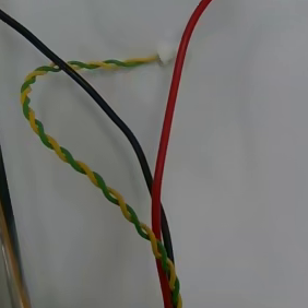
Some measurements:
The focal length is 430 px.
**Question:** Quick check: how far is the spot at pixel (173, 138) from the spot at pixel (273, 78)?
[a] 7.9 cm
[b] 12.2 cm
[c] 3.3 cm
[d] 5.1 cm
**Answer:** [c] 3.3 cm

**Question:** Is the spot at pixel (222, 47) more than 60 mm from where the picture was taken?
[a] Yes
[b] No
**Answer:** [a] Yes

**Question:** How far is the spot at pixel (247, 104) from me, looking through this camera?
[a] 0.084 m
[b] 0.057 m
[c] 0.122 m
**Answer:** [c] 0.122 m

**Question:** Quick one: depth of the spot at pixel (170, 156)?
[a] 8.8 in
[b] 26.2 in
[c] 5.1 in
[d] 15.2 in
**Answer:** [c] 5.1 in

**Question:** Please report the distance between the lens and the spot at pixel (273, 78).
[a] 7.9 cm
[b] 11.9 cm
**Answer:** [b] 11.9 cm

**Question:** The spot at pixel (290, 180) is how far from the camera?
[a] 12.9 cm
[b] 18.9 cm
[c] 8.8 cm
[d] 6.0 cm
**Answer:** [a] 12.9 cm

